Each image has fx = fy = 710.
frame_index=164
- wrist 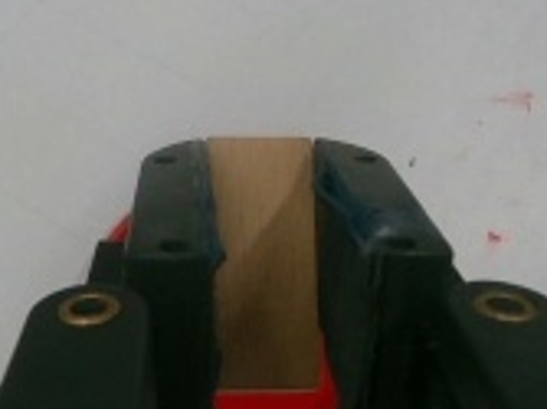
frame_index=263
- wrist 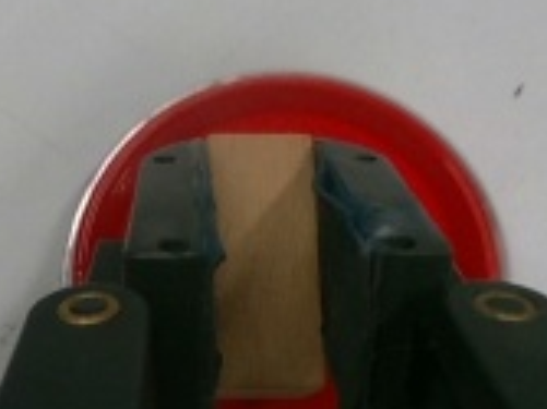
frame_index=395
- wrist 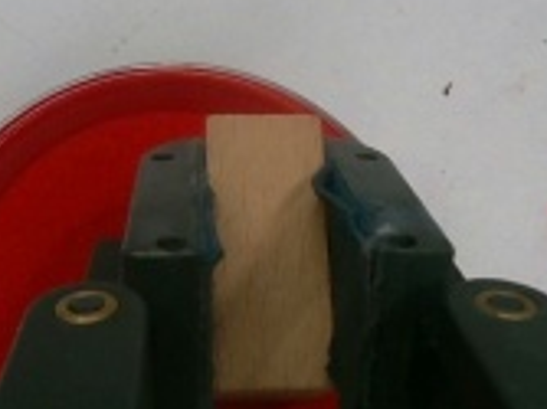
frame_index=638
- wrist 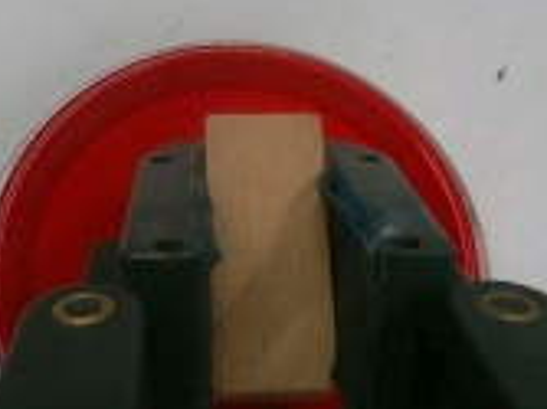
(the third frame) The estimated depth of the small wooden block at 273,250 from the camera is 3.9 inches.
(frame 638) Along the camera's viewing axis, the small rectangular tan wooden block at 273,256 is 3.7 inches out.
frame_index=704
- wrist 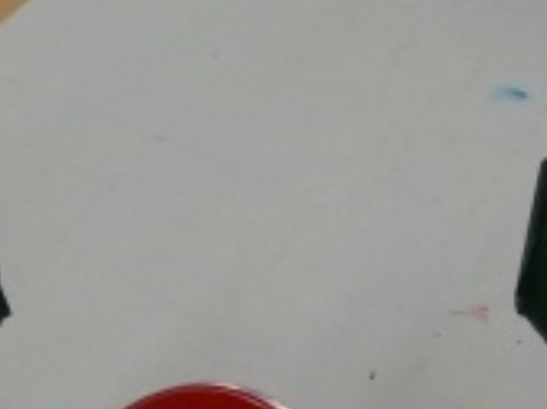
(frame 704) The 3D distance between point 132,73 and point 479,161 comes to 6.4 inches.
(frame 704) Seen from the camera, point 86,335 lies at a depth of 9.3 inches.
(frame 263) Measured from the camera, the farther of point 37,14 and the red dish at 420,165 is point 37,14.
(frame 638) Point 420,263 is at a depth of 3.2 inches.
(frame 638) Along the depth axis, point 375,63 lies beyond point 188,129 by 0.8 inches.
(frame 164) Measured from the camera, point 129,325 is 2.9 inches away.
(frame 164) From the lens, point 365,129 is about 8.2 inches away.
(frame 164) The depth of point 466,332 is 3.0 inches.
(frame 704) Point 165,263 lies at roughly 9.9 inches from the camera.
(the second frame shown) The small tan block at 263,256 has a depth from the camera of 4.1 inches.
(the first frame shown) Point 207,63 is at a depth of 8.7 inches.
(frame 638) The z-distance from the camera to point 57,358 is 2.6 inches.
